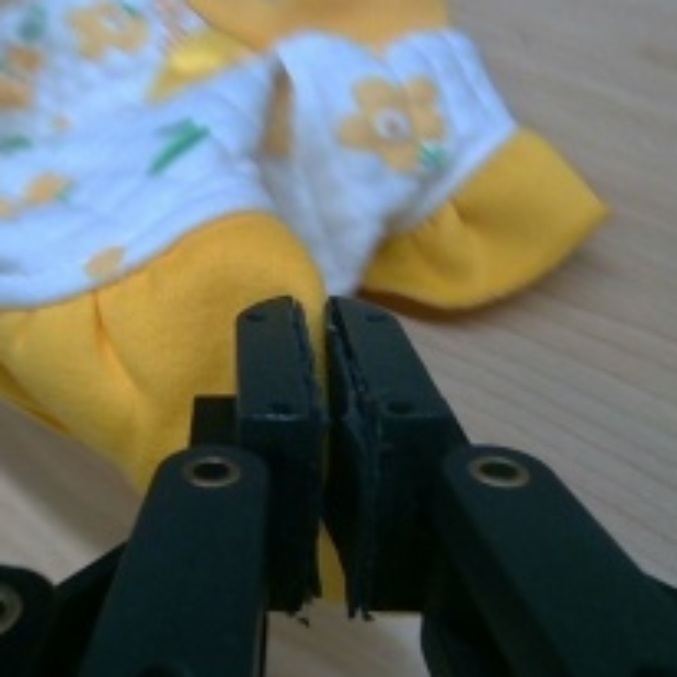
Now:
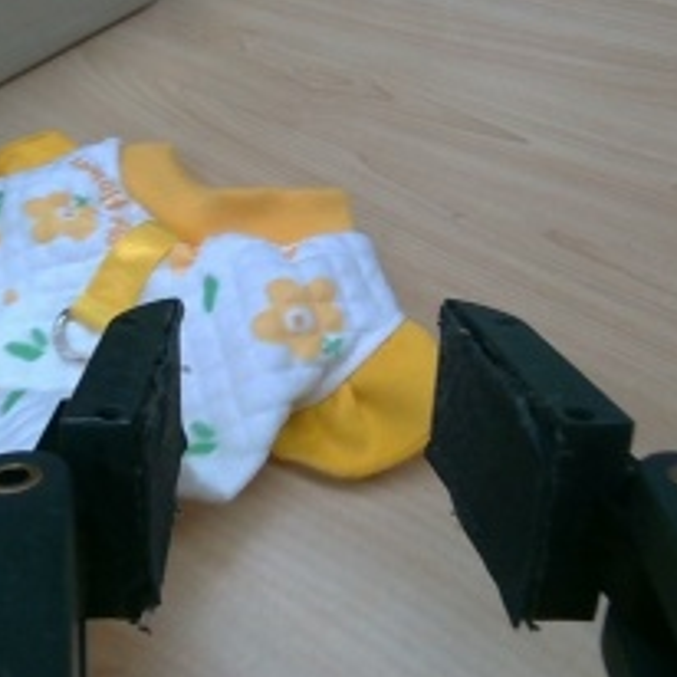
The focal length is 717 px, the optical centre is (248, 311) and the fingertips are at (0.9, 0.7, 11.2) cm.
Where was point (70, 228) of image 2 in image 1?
[120, 40]
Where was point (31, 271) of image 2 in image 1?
[80, 91]
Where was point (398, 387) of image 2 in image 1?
[513, 201]
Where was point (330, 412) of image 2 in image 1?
[429, 235]
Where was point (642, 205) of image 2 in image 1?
out of view
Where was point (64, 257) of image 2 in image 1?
[115, 74]
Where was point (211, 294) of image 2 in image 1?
[287, 99]
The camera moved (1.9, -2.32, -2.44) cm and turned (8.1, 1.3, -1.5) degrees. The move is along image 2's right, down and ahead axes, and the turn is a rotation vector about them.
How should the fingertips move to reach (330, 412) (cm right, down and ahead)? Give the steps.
In image 1: (429, 235)
Lens distortion: small
Without the rotation = (429, 235) rotated by (-8.1, -1.3, 1.5) degrees = (412, 341)
Parallax in x = 412 - 330 = 82 px
Pixels from centre = 412 - 248 = 164 px
Depth = (focal length * move right - pixels from centre * move ahead) / parallax = (717 * 1.9 - 164 * (-2.44)) / 82 = (1362.3 - (-400.16)) / 82 = 1762.46 / 82 = 21.5 cm
Right of the camera = (x - centre x) * depth / focal length = (330 - 248) * 21.5 / 717 = 2.5 cm
Down from the camera = (y - centre y) * depth / focal length = (412 - 311) * 21.5 / 717 = 3.0 cm
From the fingertips = (right, down, depth) - fingertips = (2.5, 3.0, 21.5) - (0.9, 0.7, 11.2) = (1.6, 2.3, 10.3) cm
If I closed now, would that point be between the fingertips? no
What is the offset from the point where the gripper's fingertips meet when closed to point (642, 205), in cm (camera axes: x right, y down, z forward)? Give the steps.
In image 1: out of view, so can't triangulate
Depth ≈ 28.5 cm
Right of the camera = (x - centre x) * depth / focal length = (642 - 248) * 28.5 / 717 = 15.7 cm
Down from the camera = (y - centre y) * depth / focal length = (205 - 311) * 28.5 / 717 = -4.2 cm
From the fingertips = (right, down, depth) - fingertips = (15.7, -4.2, 28.5) - (0.9, 0.7, 11.2) = (14.8, -4.9, 17.3) cm
If I closed now, would that point be between the fingertips? no
